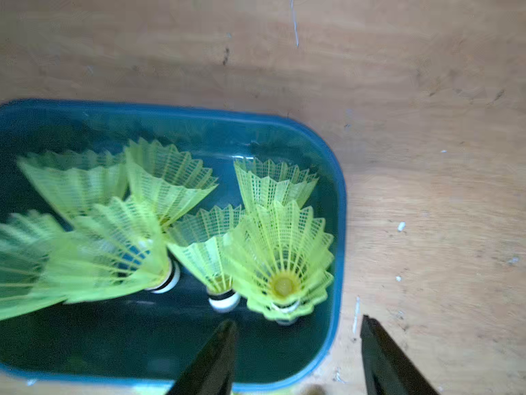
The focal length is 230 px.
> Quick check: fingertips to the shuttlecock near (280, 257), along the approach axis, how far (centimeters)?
5cm
